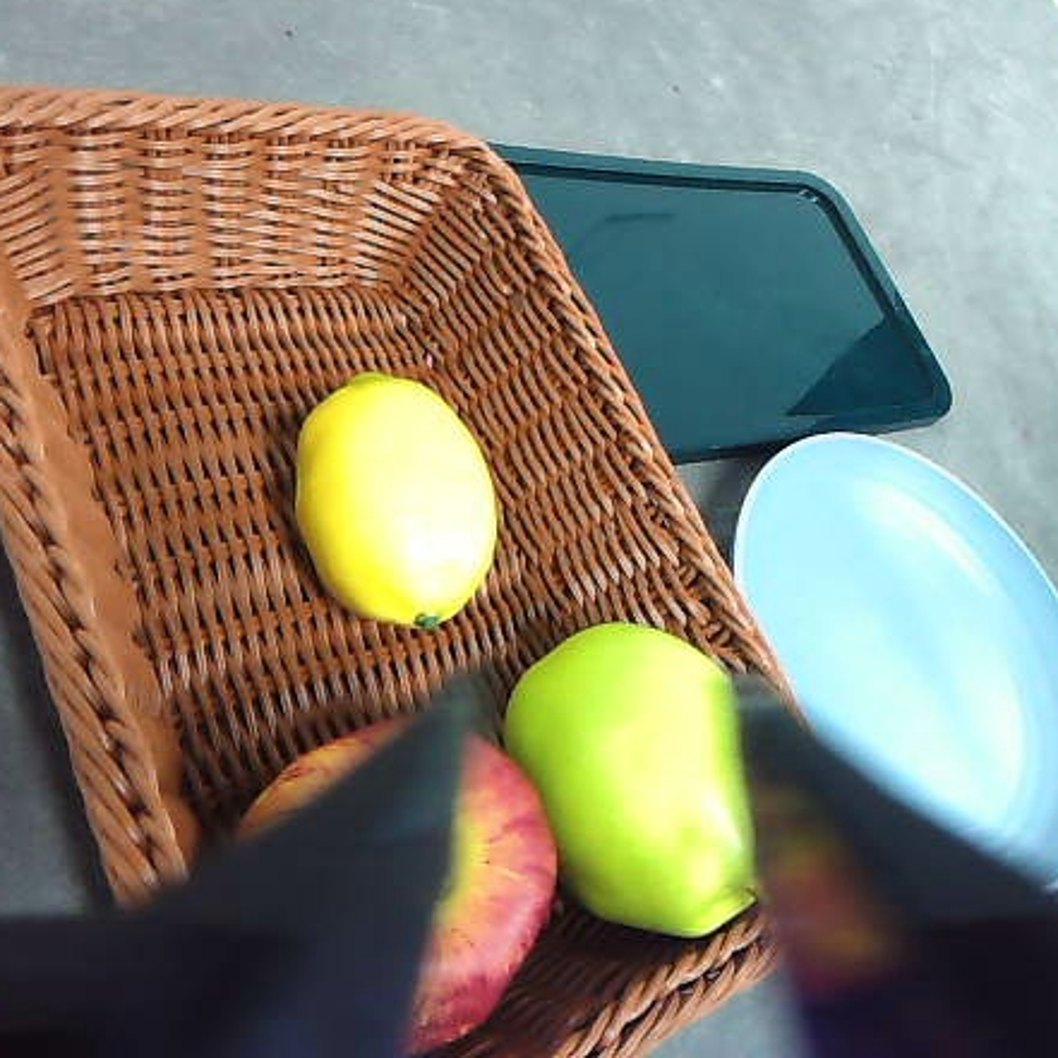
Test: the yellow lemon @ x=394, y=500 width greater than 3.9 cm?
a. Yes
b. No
a
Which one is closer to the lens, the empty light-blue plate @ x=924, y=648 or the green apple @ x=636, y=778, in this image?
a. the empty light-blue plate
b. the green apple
b
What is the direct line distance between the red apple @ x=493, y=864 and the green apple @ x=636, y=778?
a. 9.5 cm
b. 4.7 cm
b
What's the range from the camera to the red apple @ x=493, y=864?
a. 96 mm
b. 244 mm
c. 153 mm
b
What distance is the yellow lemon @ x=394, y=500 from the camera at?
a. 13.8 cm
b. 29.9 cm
b
